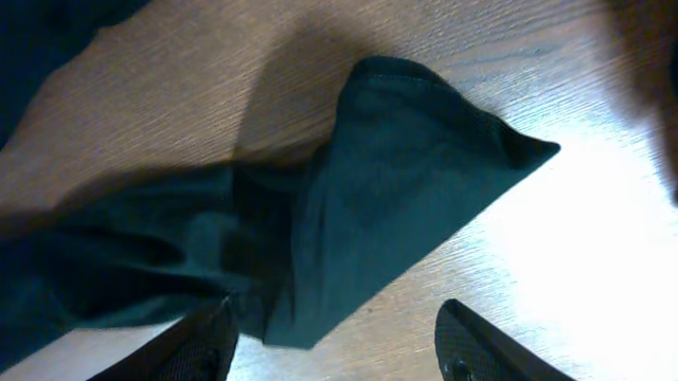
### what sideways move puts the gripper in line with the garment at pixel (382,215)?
My estimate is 2.5 cm right.

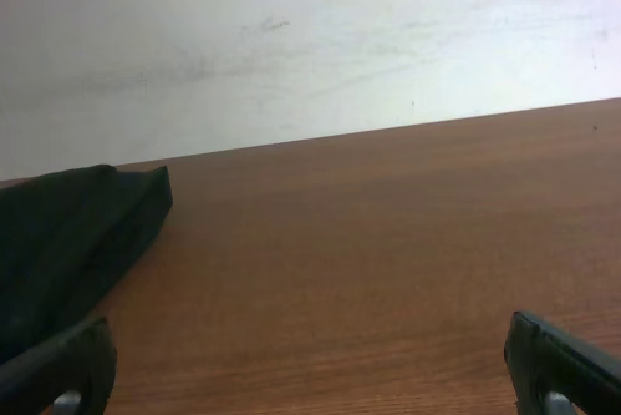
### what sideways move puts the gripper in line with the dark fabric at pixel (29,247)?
My estimate is 24.7 cm left.

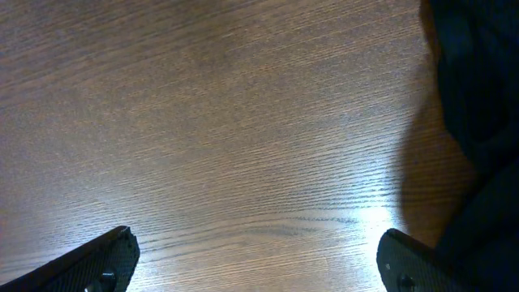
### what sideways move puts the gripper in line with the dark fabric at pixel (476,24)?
My estimate is 13.1 cm right.

